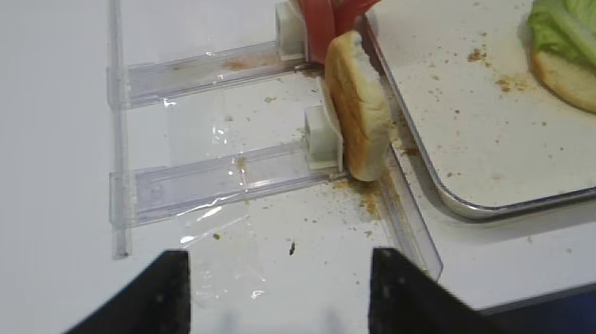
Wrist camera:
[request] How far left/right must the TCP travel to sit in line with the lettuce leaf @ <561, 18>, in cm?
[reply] Roughly 18.0 centimetres to the right for the lettuce leaf @ <561, 18>.
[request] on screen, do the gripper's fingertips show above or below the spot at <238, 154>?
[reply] In the camera image, the gripper's fingertips are below the spot at <238, 154>.
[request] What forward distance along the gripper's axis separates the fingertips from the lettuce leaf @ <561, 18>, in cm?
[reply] It's 22.0 centimetres.
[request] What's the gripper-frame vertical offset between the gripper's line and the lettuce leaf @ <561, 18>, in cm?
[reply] Roughly 4.6 centimetres up.
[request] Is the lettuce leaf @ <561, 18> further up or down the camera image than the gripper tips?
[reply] In the camera image, the lettuce leaf @ <561, 18> appears further up.
